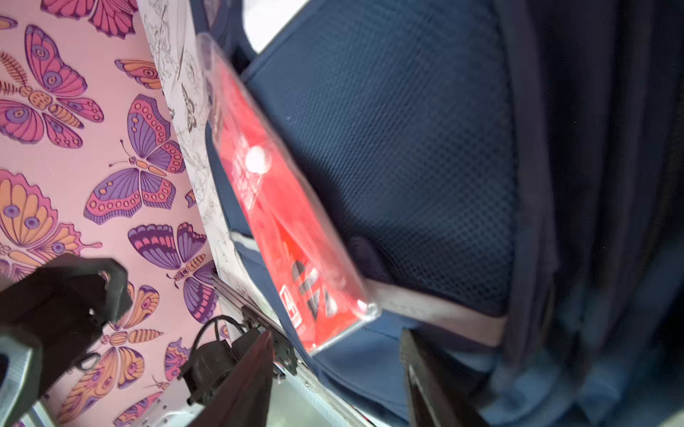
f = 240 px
Compute the depth difference, the surface at (136, 300) minus the surface at (335, 104).
[A] 111.4 cm
[B] 238.5 cm
[C] 52.0 cm
C
Let me know the depth of the surface at (199, 199).
[A] 94.3 cm
[B] 59.7 cm
B
Let me know the depth of the surface at (185, 69).
[A] 30.1 cm
[B] 43.3 cm
[C] 21.0 cm
B
camera to the surface at (142, 402) longer than camera to the surface at (531, 90)?
[A] No
[B] Yes
B
Does the surface at (513, 104) lie beyond 7 cm of the camera?
[A] Yes
[B] No
B
What is the direct line distance between the surface at (531, 90) and the surface at (513, 104)?
0.4 cm
From the surface at (335, 104), how far is the surface at (185, 69)?
[A] 48.1 cm
[B] 87.3 cm
A
